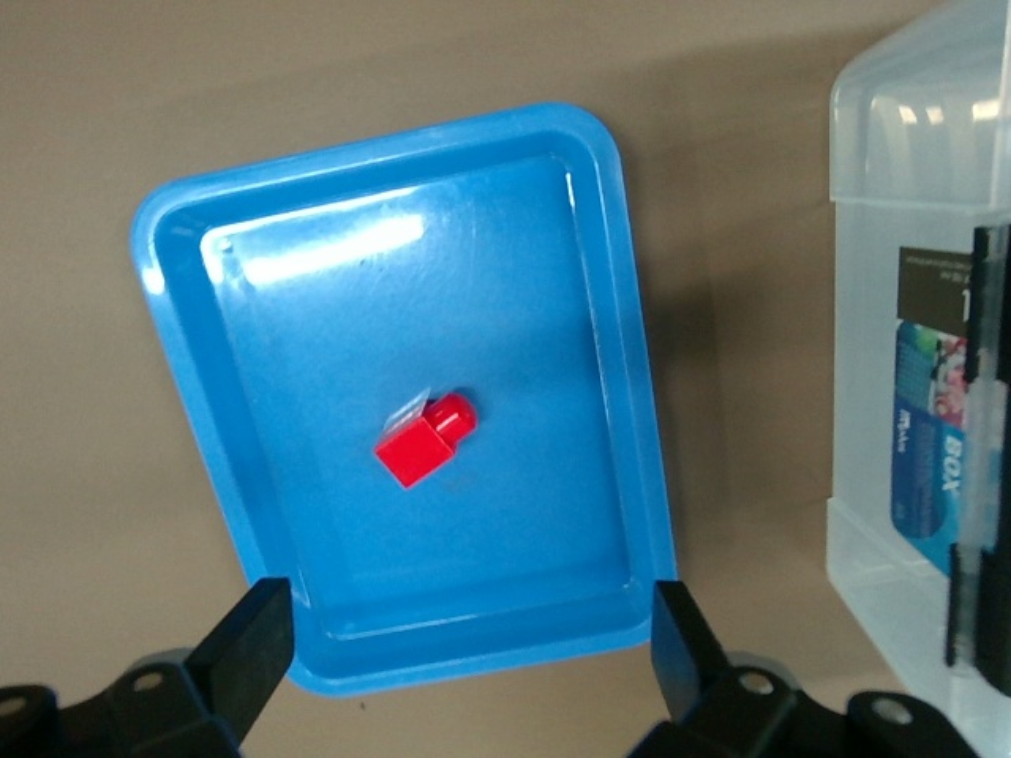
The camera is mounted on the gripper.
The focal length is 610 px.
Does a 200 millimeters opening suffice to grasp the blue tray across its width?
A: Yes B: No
B
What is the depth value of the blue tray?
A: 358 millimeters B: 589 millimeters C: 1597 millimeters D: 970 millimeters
A
